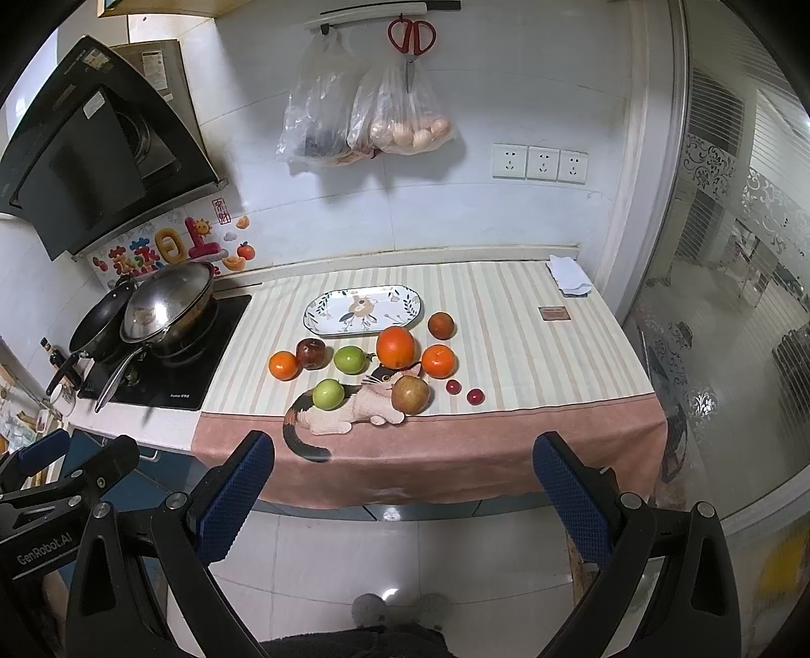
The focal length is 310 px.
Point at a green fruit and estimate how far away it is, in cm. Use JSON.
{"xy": [327, 396], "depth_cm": 54.0}
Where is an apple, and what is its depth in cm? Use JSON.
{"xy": [310, 350], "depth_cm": 60.1}
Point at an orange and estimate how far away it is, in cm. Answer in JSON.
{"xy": [395, 341], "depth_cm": 58.5}
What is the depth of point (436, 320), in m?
0.637
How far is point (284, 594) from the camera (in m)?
0.864
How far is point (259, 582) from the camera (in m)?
0.892
